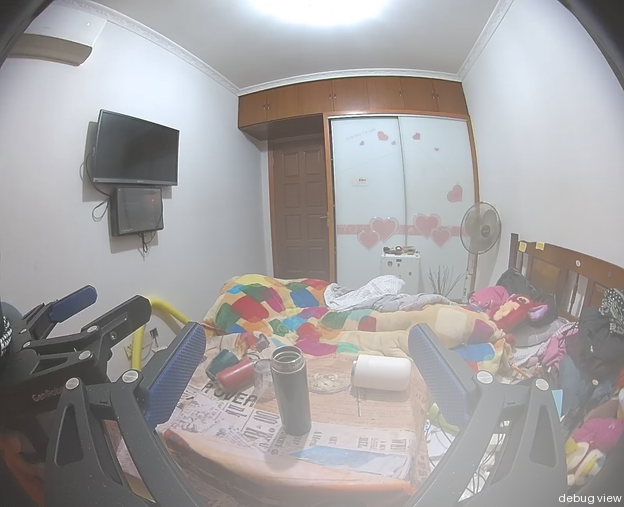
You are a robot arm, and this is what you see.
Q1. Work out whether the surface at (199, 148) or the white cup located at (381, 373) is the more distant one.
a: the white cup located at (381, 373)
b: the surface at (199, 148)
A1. b

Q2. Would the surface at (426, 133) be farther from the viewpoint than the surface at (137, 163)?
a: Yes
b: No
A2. a

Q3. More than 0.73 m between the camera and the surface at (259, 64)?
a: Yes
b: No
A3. a

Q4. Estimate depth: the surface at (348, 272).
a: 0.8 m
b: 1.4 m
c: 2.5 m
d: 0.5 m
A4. c

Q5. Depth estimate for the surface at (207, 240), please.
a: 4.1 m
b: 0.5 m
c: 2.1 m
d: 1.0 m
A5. c

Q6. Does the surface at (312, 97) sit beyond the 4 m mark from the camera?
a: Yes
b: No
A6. b

